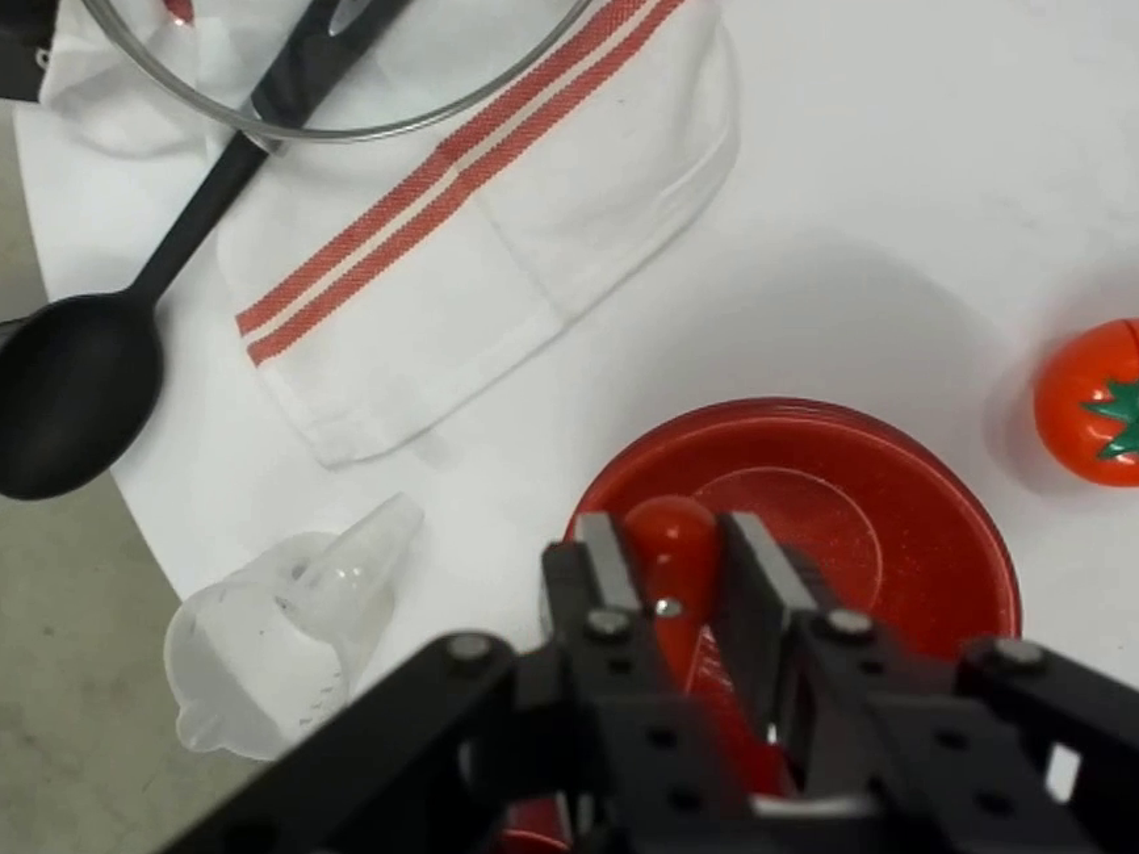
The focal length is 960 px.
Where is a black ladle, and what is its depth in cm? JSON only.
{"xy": [68, 394], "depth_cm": 45.6}
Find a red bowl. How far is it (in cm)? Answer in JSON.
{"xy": [943, 578], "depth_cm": 36.4}
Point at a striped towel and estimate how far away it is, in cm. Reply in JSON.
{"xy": [436, 301], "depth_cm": 42.8}
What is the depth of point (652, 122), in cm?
37.3
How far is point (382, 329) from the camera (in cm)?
43.9
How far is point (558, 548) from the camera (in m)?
0.160
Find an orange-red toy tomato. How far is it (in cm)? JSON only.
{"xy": [1134, 407], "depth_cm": 33.0}
